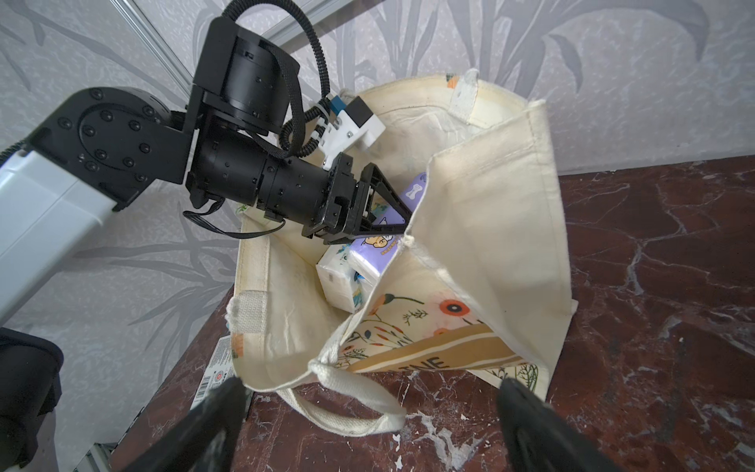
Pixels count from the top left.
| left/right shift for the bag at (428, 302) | Right 0.047 m |
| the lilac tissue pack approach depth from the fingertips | 0.193 m |
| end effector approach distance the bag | 0.105 m |
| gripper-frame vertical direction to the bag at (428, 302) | Down |
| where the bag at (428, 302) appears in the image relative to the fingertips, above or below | Above |
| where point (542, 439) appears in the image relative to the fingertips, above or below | Below |
